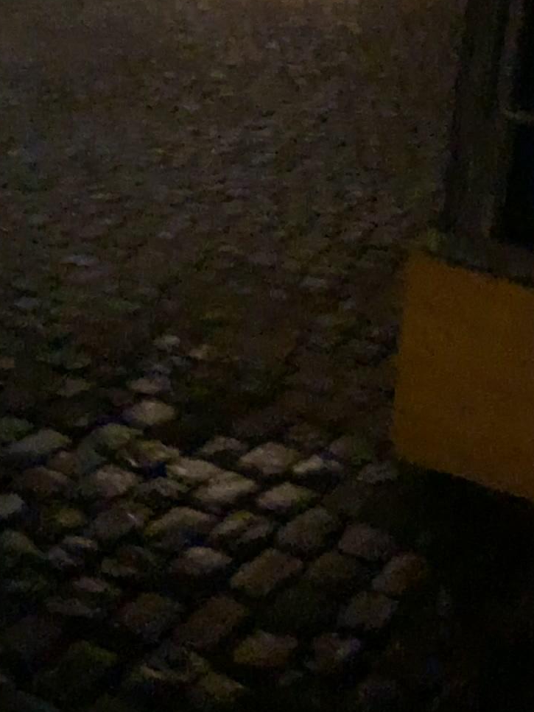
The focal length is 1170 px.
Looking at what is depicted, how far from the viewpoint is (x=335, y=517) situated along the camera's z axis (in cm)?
254

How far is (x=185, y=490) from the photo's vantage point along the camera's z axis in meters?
2.66

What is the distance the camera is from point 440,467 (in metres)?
2.64

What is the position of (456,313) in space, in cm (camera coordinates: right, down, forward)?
(40, -9, 247)

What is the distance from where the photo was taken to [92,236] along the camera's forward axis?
4.28 meters

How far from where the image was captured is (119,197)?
4.70 m

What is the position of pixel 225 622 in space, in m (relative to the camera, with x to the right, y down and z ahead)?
(-0.08, 0.49, 2.21)

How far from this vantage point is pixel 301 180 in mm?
4914

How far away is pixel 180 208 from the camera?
180 inches

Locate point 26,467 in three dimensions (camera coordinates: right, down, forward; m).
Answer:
(-0.56, 0.26, 2.75)

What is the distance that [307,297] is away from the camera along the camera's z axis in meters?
3.72

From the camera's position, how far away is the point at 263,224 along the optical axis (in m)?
4.38
